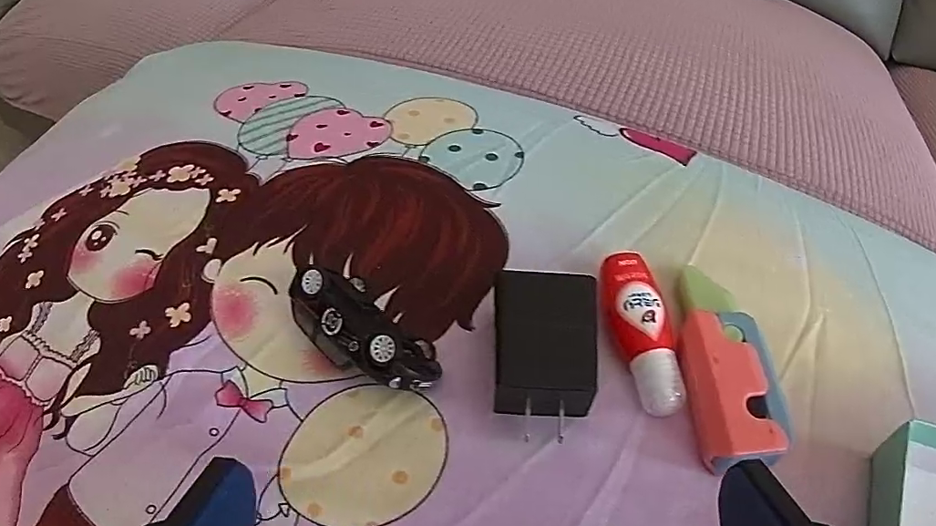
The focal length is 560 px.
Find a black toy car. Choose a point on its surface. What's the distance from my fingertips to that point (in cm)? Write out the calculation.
Where the fingertips would meet: at (482, 451), depth ≈ 13.1 cm
Black toy car: at (336, 314), depth ≈ 21.1 cm
Ahead = object depth - fingertip depth = 21.1 - 13.1 = 8.0 cm
Right of the fingertips ≈ -5.6 cm
Down from the fingertips ≈ -3.2 cm
Distance = sqrt(ahead^2 + right^2 + down^2) = sqrt(8.0^2 + (-5.6)^2 + (-3.2)^2) = 10.3 cm
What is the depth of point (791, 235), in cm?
29.0
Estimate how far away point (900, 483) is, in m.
0.165
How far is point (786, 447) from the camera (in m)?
0.189
